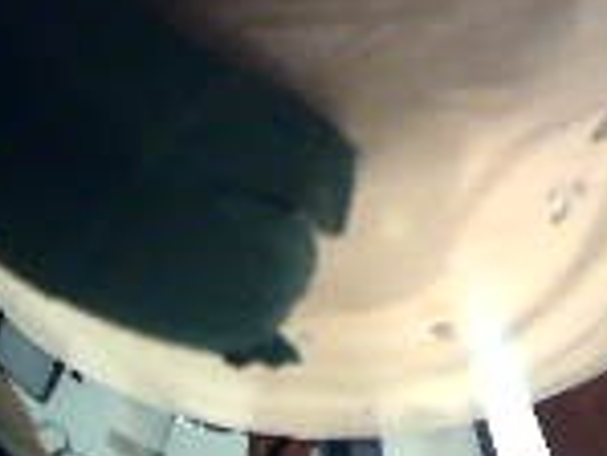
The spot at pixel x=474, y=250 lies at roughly 55 mm from the camera.
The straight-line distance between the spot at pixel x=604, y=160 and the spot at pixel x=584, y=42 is 24 mm.
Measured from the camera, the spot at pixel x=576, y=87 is 28 mm away.
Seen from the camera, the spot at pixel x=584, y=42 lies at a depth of 23 mm.
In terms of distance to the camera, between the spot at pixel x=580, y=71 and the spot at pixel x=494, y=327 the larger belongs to the spot at pixel x=494, y=327.
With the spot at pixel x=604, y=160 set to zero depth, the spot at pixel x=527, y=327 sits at 47 mm.
